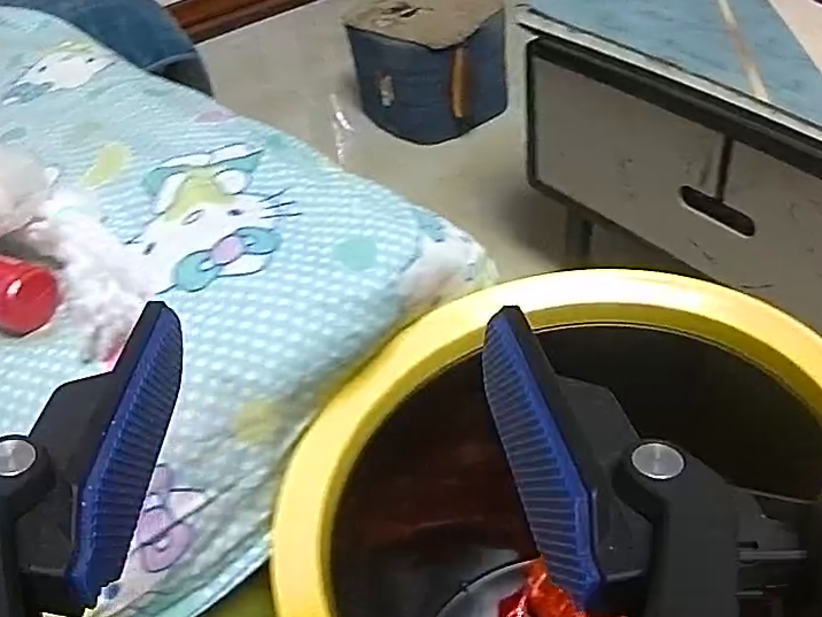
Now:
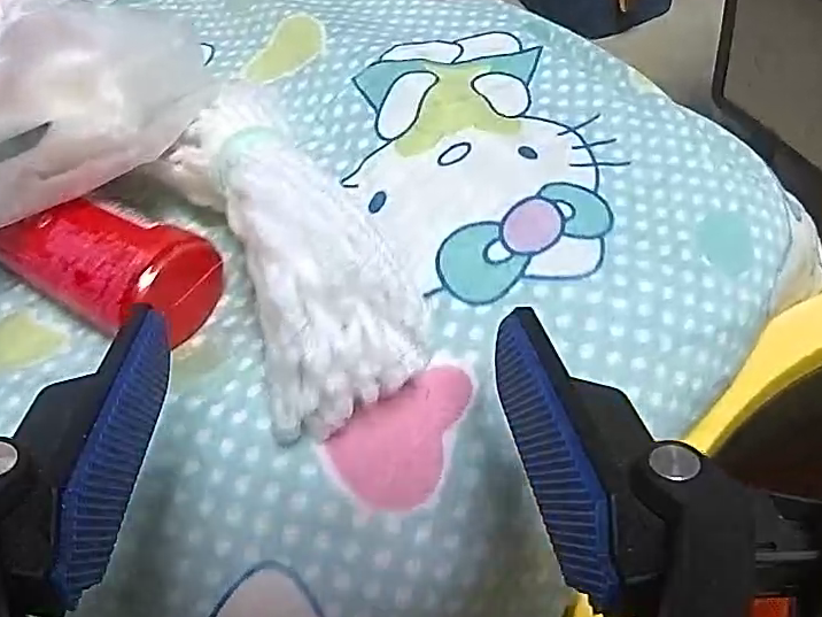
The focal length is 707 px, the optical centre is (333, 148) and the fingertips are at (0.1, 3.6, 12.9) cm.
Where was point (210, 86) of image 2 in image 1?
[51, 187]
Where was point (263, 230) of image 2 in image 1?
[71, 253]
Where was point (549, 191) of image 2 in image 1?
[241, 231]
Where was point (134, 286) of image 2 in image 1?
[6, 293]
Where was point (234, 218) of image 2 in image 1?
[60, 258]
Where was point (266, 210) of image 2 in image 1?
[73, 244]
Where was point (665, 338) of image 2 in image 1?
[300, 303]
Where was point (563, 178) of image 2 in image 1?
[252, 224]
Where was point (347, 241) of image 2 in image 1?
[123, 266]
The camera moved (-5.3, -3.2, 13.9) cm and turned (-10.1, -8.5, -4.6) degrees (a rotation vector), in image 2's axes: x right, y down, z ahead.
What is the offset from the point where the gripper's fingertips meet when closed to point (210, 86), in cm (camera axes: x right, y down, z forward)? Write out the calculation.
Match in image 1: (51, 187)
Lens distortion: too large to triangulate
Depth by eye ≈ 20.1 cm
Right of the camera = (x - centre x) * depth / focal length = (210 - 333) * 20.1 / 707 = -3.5 cm
Down from the camera = (y - centre y) * depth / focal length = (86 - 148) * 20.1 / 707 = -1.8 cm
From the fingertips = (right, down, depth) - fingertips = (-3.5, -1.8, 20.1) - (0.1, 3.6, 12.9) = (-3.6, -5.4, 7.2) cm
Would the fingertips close on that exact spot? no
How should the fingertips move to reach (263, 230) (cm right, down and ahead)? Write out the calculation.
Match in image 1: (71, 253)
Lens distortion: small
With the camera's turn undone = (71, 253) rotated by (10.1, 8.5, 4.6) degrees = (184, 110)
Shift in y = 110 - 230 = -120 px
Pixels from centre = 110 - 148 = -38 px
Depth = (focal length * move down - pixels from centre * move ahead) / shift = (707 * (-3.2) - (-38) * 13.9) / (-120) = (-2262.4 - (-528.2)) / (-120) = -1734.2 / (-120) = 14.5 cm
Right of the camera = (x - centre x) * depth / focal length = (263 - 333) * 14.5 / 707 = -1.4 cm
Down from the camera = (y - centre y) * depth / focal length = (230 - 148) * 14.5 / 707 = 1.7 cm
From the fingertips = (right, down, depth) - fingertips = (-1.4, 1.7, 14.5) - (0.1, 3.6, 12.9) = (-1.5, -1.9, 1.6) cm
Would the fingertips close on that exact spot? no
